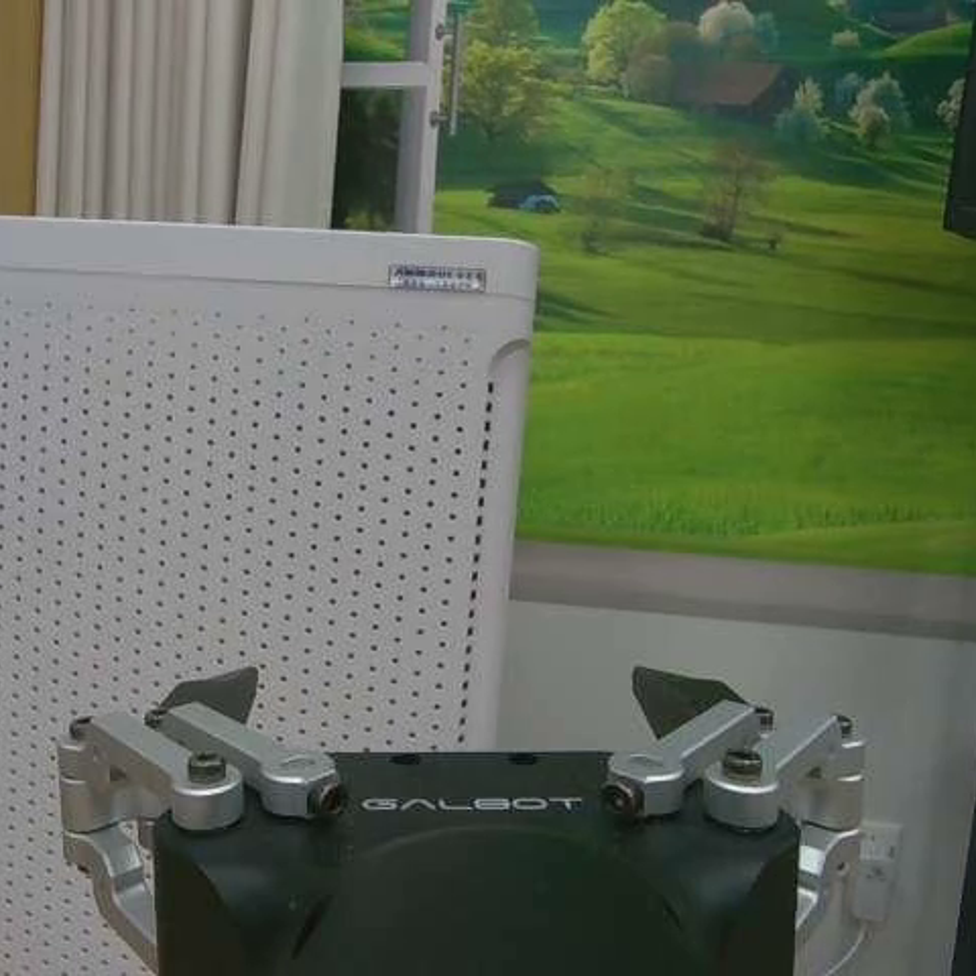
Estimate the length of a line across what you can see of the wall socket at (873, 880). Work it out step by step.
Real size: about 13.0 cm
Edges: (866, 922), (884, 823)
Apparent size = sqrt((884 - 866)^2 + (922 - 823)^2) = 101 px
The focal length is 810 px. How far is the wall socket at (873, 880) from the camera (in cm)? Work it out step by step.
Depth = focal length * real size / apparent size = 810 * 13.0 / 101 = 104.3 cm
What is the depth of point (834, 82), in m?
1.01
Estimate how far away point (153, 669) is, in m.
0.63
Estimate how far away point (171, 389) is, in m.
0.61
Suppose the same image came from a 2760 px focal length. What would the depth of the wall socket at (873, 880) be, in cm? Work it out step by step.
Depth = focal length * real size / apparent size = 2760 * 13.0 / 101 = 355.2 cm
